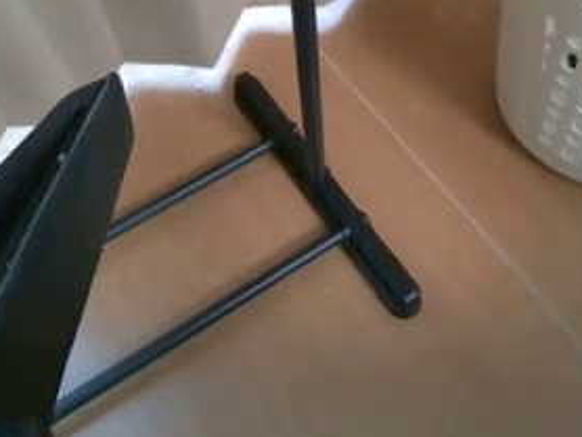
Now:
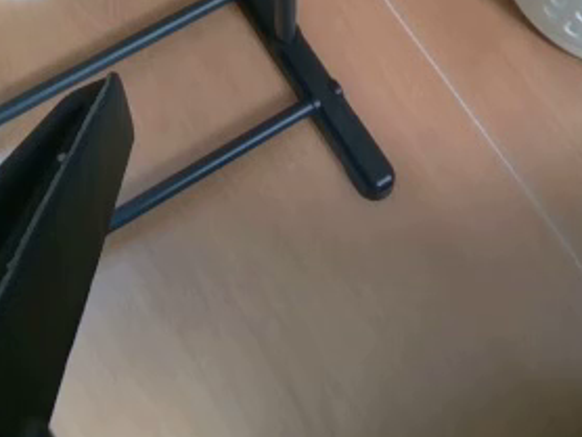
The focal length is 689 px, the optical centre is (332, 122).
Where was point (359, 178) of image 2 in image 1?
[388, 297]
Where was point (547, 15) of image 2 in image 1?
[544, 144]
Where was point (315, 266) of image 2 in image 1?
[350, 381]
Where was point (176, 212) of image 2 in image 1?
[222, 335]
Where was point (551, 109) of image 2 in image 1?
[560, 229]
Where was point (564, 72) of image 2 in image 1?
[568, 196]
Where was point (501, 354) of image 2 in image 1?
out of view
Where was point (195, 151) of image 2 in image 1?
[239, 280]
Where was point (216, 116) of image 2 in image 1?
[257, 249]
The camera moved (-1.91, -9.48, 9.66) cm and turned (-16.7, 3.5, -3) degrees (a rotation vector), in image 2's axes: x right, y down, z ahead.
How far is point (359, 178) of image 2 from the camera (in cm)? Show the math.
Same point in image 1: (388, 297)
Lens distortion: small
Corrected for the turn = (388, 297) rotated by (16.7, -3.5, 3) degrees = (341, 94)
Parallax in y = 94 - 178 = -84 px
Pixels from centre = 94 - 122 = -28 px
Depth = (focal length × move down - pixels from centre × move ahead) / parallax = (689 × (-9.48) - (-28) × 9.66) / (-84) = (-6531.72 - (-270.48)) / (-84) = -6261.24 / (-84) = 74.5 cm
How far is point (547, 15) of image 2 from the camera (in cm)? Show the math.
Same point in image 1: (544, 144)
Lens distortion: small
Corrected for the turn = (544, 144) rotated by (16.7, -3.5, 3) degrees = (508, -49)
Parallax in y = -49 - 15 = -64 px
Pixels from centre = -49 - 122 = -171 px
Depth = (focal length × move down - pixels from centre × move ahead) / parallax = (689 × (-9.48) - (-171) × 9.66) / (-64) = (-6531.72 - (-1651.86)) / (-64) = -4879.86 / (-64) = 76.2 cm
